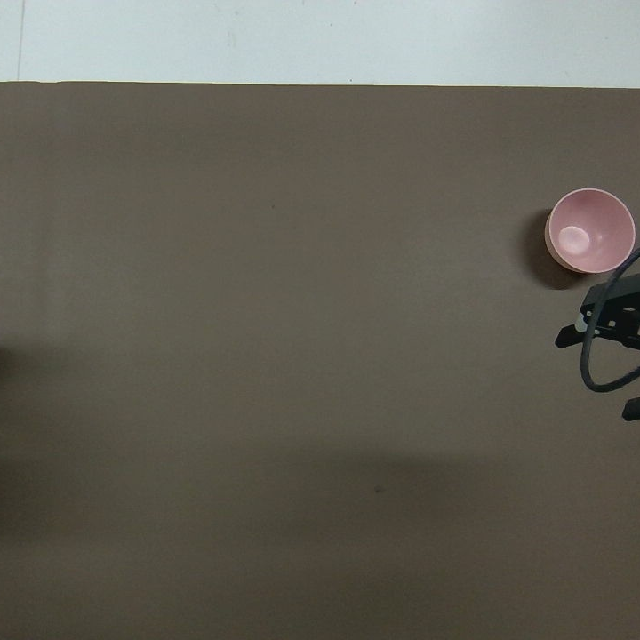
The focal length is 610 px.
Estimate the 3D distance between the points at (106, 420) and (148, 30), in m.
0.60
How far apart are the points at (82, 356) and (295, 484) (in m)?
0.35
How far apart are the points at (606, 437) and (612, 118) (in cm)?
48.1
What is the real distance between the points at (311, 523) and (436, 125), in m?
0.62
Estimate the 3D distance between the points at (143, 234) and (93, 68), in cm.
27.5
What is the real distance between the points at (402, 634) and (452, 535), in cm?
14.8
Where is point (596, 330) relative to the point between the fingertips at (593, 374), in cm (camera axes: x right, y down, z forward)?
-2.4, -4.1, -5.1
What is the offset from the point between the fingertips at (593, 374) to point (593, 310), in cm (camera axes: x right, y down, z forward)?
-3.3, -5.7, -6.3
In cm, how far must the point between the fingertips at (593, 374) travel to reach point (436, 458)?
34.7
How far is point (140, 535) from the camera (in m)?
0.84
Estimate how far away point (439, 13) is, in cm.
96.6
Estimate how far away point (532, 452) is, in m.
0.86
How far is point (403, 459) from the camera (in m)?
0.86
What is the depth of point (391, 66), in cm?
94.1
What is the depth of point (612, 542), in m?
0.85
